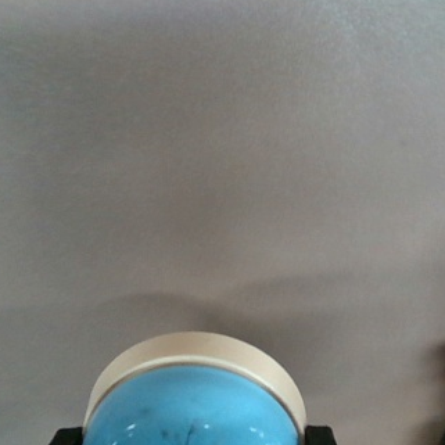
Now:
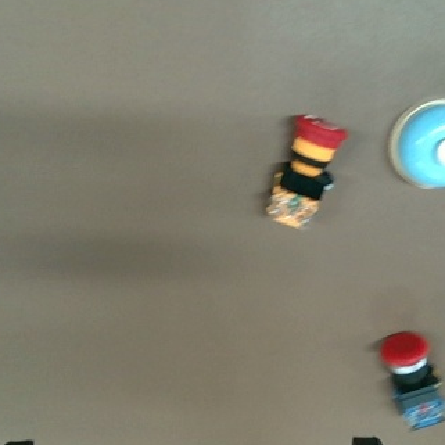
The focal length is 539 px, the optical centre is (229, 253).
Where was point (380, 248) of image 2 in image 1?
out of view
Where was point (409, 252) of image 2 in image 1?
out of view
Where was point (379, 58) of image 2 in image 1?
out of view
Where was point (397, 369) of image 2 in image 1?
out of view
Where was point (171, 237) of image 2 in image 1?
out of view
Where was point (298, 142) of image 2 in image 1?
out of view
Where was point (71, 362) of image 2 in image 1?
out of view
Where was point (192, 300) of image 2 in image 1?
out of view
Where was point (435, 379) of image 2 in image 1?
out of view
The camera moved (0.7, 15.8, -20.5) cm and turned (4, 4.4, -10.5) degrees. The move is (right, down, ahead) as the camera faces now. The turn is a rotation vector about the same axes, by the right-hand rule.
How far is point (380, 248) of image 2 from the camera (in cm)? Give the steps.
Match in image 1: out of view, so can't triangulate
Depth by eye ~ 42.9 cm
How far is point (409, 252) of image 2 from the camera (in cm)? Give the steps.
Match in image 1: out of view, so can't triangulate
Depth by eye ~ 42.9 cm
